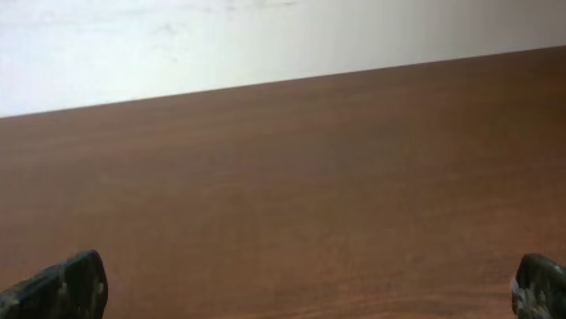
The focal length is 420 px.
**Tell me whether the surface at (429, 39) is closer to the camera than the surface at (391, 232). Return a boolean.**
false

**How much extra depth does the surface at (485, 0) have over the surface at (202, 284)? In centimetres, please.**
26.2 centimetres

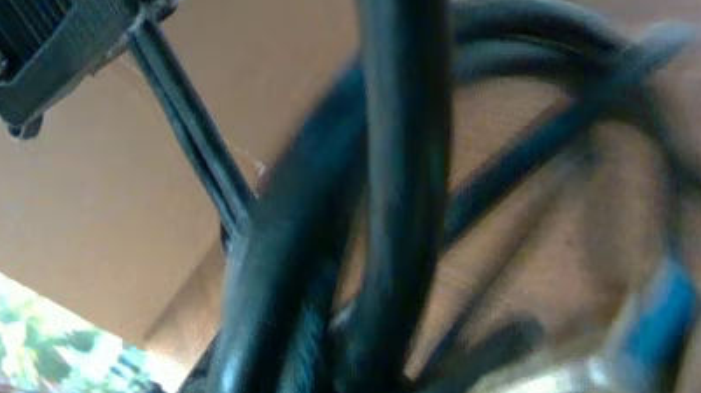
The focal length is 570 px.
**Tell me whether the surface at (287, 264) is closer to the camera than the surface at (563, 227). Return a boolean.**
true

